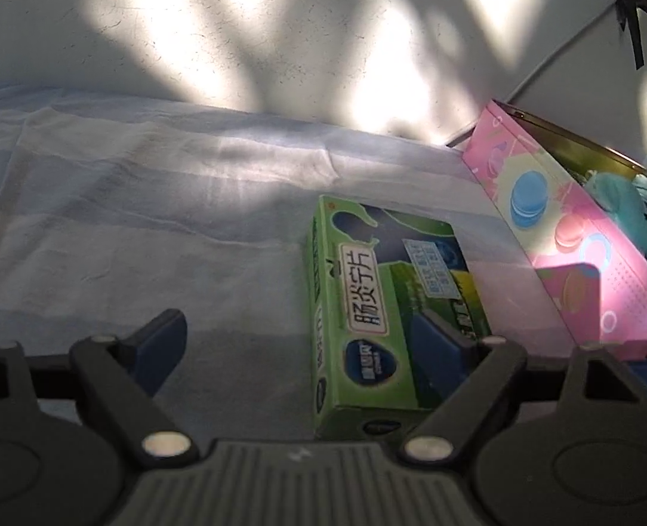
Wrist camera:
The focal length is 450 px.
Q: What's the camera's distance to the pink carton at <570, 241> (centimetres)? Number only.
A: 27.3
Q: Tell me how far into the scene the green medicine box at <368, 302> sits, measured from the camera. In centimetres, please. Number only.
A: 18.1
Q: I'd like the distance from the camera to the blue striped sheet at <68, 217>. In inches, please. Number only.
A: 7.7
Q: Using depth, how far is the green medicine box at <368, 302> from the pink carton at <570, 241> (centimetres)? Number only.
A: 18.0
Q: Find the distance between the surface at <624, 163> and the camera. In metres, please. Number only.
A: 0.477
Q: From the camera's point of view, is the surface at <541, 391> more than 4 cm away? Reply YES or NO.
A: YES.
